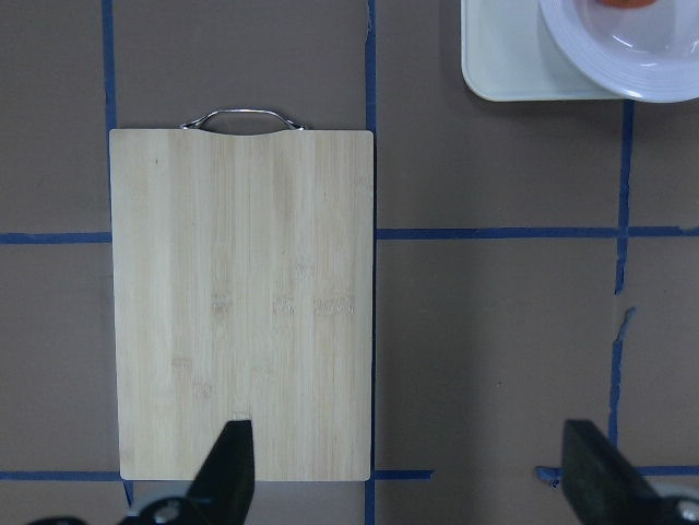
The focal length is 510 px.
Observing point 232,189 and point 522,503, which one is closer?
point 232,189

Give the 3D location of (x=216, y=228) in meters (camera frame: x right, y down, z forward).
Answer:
(-0.126, -0.034, 0.472)

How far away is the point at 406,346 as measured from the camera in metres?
0.49

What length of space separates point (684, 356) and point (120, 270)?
1.789 feet

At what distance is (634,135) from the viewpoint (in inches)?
18.65

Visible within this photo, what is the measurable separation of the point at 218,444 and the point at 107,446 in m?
0.45

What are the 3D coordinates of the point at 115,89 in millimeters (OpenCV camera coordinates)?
(-222, -164, 473)

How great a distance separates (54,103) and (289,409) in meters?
0.36

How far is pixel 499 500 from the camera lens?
50.8 centimetres

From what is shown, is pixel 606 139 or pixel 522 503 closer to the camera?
pixel 606 139

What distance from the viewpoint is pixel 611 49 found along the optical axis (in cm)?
46.7

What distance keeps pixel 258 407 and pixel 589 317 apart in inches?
12.98

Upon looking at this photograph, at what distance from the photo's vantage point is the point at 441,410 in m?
0.50

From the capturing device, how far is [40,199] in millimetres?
483

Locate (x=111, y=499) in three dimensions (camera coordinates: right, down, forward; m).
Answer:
(-0.244, 0.238, 0.512)

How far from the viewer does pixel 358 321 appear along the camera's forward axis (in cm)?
48.2

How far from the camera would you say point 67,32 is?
469mm

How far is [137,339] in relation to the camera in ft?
1.58

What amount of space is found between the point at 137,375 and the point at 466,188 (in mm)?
362

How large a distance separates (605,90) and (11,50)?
55.4 cm

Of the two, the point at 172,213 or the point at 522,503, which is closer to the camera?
the point at 172,213
